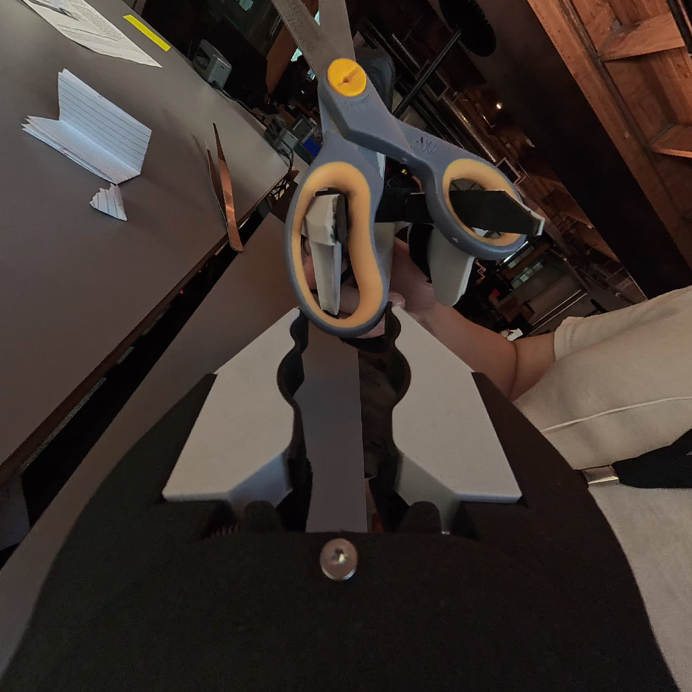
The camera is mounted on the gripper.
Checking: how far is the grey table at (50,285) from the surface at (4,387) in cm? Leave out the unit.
6.5
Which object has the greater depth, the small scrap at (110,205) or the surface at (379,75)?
small scrap at (110,205)
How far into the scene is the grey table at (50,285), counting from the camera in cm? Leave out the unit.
17.0
